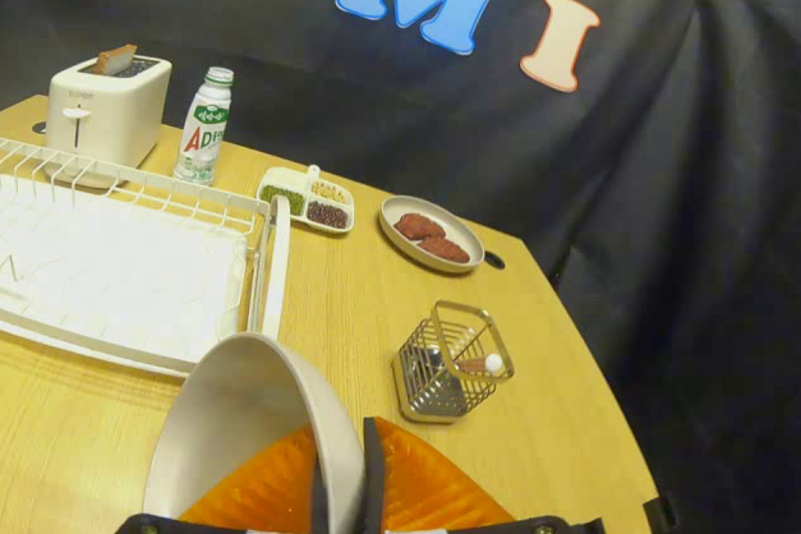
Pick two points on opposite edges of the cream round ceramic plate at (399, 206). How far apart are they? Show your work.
Actual size ≈ 19.2 cm
Edge pixels: (379, 209), (481, 260)
Apparent size = sqrt((481 - 379)^2 + (260 - 209)^2) = 114 px
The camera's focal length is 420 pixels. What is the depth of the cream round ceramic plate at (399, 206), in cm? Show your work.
Distance from the camera = focal length * actual size / apparent size = 420 * 19.2 / 114 = 70.7 cm
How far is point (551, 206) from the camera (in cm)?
102.9
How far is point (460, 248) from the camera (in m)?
0.660
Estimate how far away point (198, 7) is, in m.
0.641
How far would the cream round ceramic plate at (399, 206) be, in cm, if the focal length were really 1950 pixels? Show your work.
Distance from the camera = focal length * actual size / apparent size = 1950 * 19.2 / 114 = 328.4 cm
